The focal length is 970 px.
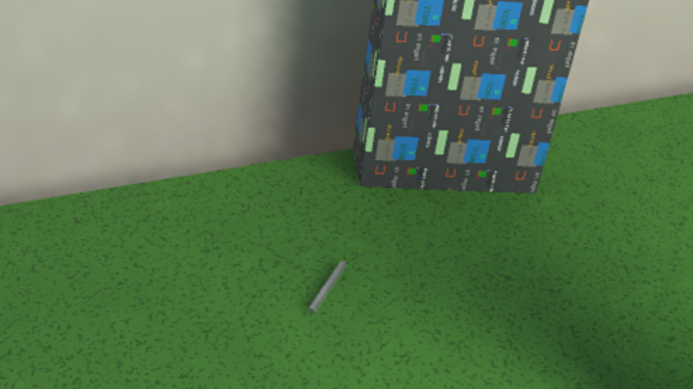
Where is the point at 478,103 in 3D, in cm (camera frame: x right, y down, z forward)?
(10.7, -7.4, 80.3)

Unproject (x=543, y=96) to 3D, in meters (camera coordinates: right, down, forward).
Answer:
(0.159, -0.079, 0.805)

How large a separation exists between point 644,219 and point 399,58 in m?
0.258

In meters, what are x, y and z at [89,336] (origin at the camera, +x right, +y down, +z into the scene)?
(-0.174, 0.096, 0.647)

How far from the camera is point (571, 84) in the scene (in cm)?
108.3

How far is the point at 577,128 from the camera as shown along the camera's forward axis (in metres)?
0.968

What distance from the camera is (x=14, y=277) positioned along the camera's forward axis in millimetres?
688

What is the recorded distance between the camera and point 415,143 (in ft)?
2.686

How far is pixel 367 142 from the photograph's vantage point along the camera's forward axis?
0.813 metres

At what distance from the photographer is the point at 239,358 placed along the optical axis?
64.6 cm

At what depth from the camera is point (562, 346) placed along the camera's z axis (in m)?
0.696

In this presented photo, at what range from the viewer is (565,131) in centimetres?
96.1

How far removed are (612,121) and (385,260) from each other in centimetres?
35.1

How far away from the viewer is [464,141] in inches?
32.36
